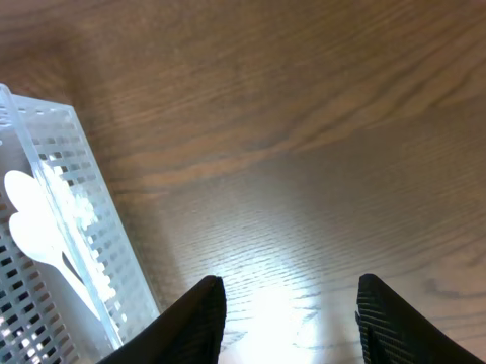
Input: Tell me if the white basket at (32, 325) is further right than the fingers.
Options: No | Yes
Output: No
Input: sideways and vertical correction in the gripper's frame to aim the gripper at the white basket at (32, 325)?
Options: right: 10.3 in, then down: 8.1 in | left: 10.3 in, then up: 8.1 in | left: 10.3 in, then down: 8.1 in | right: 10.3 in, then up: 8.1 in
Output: left: 10.3 in, then down: 8.1 in
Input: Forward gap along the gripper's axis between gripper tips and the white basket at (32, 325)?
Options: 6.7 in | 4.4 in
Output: 6.7 in
